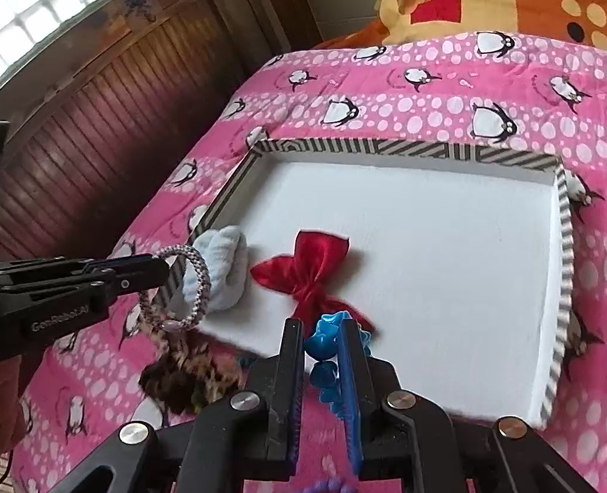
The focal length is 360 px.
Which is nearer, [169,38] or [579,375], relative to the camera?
[579,375]

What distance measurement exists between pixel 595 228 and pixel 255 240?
1.072 ft

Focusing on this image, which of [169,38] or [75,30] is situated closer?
[75,30]

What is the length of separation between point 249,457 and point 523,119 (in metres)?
0.399

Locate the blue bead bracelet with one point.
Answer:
(327, 340)

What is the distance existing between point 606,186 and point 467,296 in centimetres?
18.7

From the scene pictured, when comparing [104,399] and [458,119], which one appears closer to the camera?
[104,399]

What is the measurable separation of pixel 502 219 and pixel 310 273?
0.173 metres

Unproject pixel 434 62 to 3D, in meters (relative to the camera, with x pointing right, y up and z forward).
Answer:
(0.174, 0.246, 0.414)

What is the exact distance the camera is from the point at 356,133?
0.411 meters

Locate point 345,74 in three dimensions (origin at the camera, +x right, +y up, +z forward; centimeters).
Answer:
(6.0, 25.1, 48.3)

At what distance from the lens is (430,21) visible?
0.434 meters

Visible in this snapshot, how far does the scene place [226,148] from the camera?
18.75 inches

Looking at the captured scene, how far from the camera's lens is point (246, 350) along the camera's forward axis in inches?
10.20

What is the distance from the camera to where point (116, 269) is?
0.192m

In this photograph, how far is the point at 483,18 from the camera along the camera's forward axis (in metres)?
0.383

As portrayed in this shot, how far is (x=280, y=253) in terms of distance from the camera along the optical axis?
342 millimetres

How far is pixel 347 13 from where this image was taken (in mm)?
733
